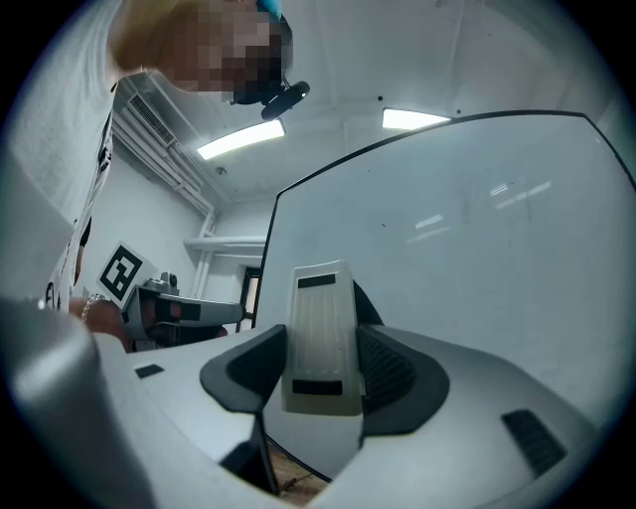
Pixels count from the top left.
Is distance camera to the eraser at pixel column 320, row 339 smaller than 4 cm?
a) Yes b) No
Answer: b)
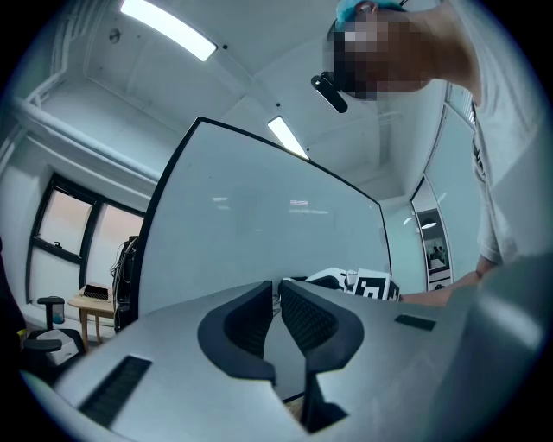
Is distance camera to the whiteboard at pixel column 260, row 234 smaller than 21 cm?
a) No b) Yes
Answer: a)
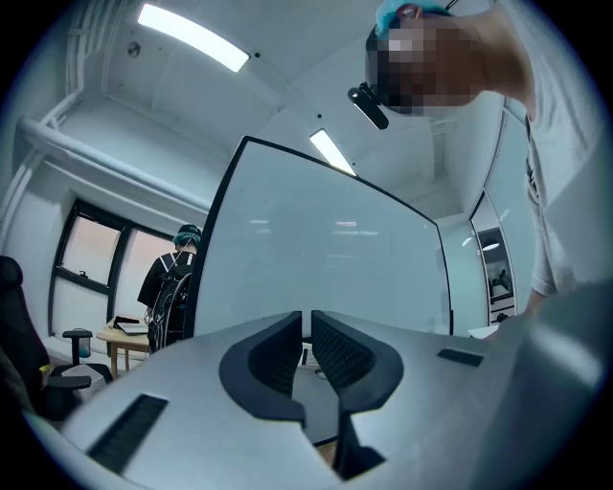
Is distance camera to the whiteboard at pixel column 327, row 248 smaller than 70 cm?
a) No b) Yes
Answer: b)
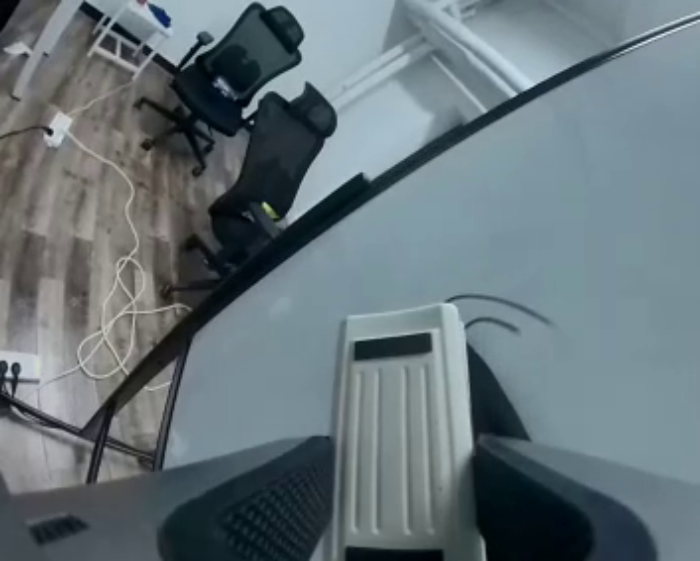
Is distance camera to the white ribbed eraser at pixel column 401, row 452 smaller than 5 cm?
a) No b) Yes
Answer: a)
